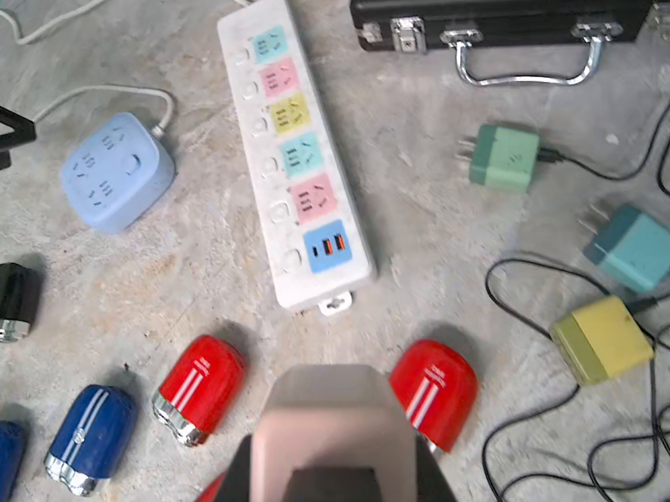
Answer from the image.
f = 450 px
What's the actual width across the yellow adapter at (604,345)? 50 mm
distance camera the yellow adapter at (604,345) 292 mm
